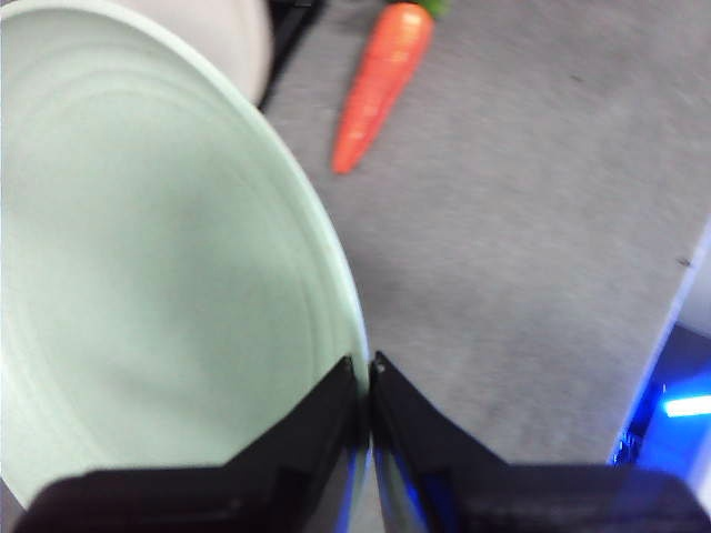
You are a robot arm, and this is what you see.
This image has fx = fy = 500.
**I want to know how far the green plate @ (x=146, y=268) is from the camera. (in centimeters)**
16.6 cm

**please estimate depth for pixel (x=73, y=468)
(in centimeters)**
17.7 cm

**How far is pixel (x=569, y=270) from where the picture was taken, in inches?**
14.3 in

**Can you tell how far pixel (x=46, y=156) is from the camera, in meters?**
0.161 m

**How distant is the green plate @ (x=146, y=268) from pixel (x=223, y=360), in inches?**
1.6 in

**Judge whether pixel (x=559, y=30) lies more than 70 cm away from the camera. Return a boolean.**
false

